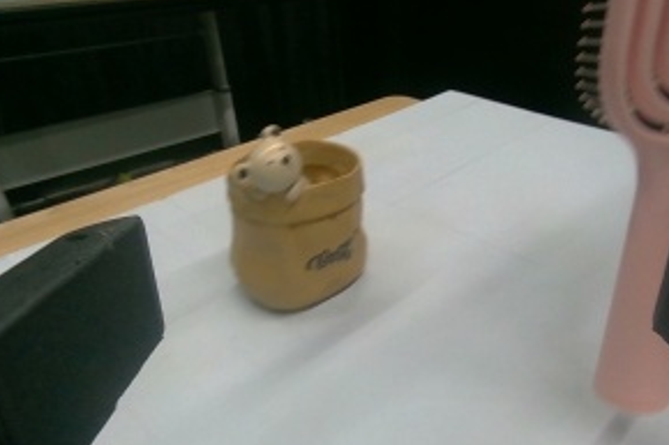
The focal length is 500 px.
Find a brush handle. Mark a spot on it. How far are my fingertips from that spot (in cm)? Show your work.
Where the fingertips would meet: at (406, 244), depth ≈ 10.8 cm
Brush handle: at (635, 365), depth ≈ 19.4 cm
Ahead = object depth - fingertip depth = 19.4 - 10.8 = 8.6 cm
Right of the fingertips ≈ 9.3 cm
Down from the fingertips ≈ 4.3 cm
Total distance = √(ahead² + right² + down²) = √(8.6² + 9.3² + 4.3²) = 13.4 cm
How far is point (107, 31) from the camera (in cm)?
149.1
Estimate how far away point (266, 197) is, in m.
0.255
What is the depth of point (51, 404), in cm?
6.1
